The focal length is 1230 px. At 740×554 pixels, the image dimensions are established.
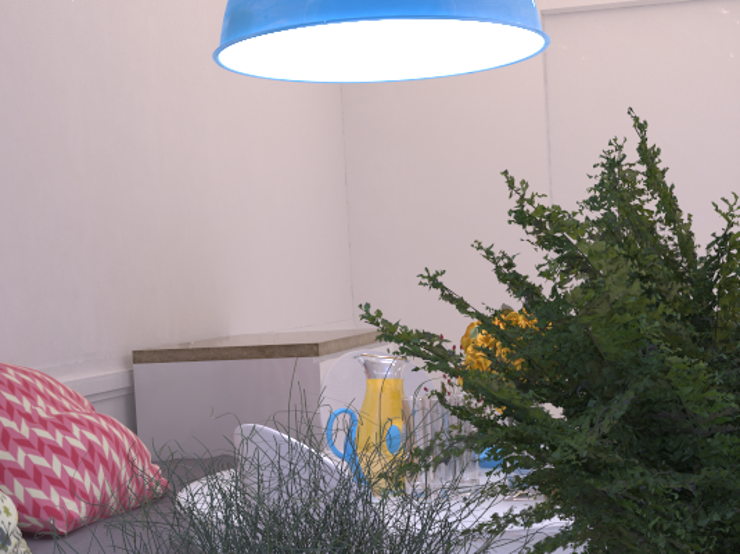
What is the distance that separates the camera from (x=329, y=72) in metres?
2.36

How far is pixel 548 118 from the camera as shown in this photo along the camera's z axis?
6.93 meters

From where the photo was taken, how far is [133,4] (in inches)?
175

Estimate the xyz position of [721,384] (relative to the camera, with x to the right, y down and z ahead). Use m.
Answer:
(0.21, 0.06, 0.71)

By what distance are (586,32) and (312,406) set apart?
3657 millimetres

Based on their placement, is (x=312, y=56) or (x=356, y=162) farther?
(x=356, y=162)

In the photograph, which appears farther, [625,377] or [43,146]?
[43,146]

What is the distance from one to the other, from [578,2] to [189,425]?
374 cm

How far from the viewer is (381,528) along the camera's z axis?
936mm

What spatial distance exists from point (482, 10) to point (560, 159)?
5.12m

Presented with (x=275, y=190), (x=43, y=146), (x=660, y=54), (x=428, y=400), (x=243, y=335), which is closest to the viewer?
(x=428, y=400)

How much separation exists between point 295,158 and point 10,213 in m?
2.75

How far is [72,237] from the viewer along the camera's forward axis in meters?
3.90

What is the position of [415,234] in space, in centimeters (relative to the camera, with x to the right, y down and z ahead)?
(26, -24, 699)

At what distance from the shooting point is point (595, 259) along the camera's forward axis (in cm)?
72

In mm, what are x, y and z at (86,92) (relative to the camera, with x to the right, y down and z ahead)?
(-915, -596, 4059)

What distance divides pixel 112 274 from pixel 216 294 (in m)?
0.93

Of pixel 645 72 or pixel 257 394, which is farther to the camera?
pixel 645 72

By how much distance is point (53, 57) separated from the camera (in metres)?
3.86

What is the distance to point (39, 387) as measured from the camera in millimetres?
3046

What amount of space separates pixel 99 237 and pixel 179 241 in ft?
2.16

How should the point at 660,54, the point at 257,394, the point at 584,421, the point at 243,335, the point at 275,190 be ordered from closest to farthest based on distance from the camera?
the point at 584,421
the point at 257,394
the point at 243,335
the point at 275,190
the point at 660,54

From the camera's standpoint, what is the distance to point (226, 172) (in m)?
5.24
